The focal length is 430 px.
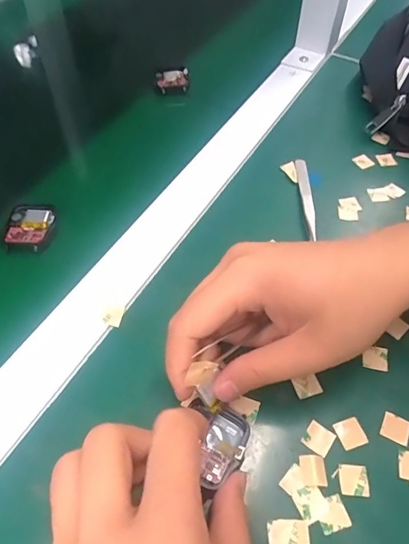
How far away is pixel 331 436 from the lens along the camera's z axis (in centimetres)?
24.2

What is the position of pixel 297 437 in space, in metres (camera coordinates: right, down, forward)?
(0.053, 0.094, 0.242)

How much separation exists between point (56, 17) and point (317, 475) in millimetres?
766

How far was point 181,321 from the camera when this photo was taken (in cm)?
21.3

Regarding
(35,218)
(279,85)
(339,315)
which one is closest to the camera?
(339,315)

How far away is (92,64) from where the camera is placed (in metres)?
1.541

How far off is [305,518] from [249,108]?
0.409m

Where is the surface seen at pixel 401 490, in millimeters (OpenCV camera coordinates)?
(105, 116, 228)

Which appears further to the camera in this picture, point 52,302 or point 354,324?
point 52,302

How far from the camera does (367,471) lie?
23.2cm

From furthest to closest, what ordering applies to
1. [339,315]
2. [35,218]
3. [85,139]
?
[85,139] > [35,218] > [339,315]

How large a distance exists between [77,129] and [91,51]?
2.725ft

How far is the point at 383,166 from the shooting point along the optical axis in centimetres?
38.7

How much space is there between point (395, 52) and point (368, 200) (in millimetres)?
153

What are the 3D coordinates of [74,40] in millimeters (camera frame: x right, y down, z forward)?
(-446, -795, 1468)

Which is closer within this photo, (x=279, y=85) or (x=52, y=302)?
(x=279, y=85)

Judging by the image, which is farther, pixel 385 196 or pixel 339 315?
pixel 385 196

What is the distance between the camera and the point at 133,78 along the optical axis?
162.1 cm

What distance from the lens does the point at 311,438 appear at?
241 millimetres

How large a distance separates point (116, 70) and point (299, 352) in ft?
5.331

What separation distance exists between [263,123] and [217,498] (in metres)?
0.405

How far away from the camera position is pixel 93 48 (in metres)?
1.506

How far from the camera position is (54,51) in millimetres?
730
